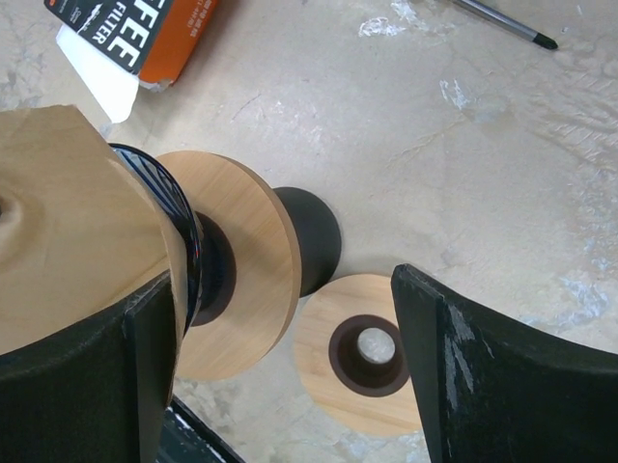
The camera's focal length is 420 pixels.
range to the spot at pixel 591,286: 28 centimeters
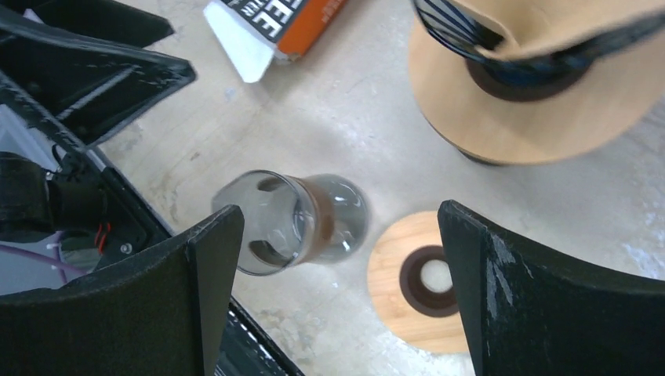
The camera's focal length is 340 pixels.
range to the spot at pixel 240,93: 40 centimeters
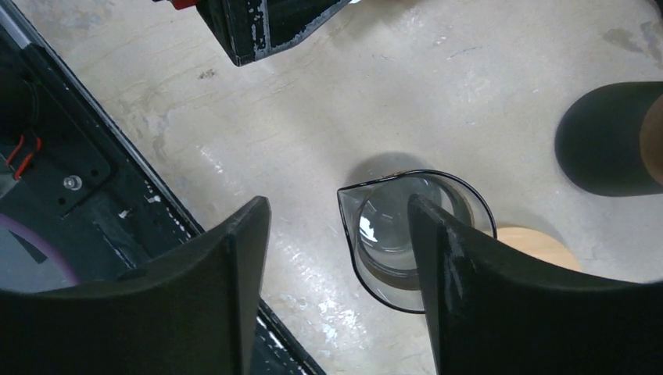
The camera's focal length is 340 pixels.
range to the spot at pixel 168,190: 30 centimeters
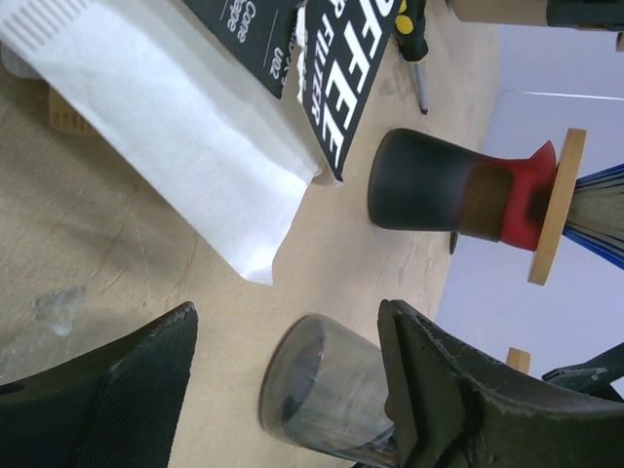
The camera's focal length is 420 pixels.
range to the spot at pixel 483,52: 64 centimeters
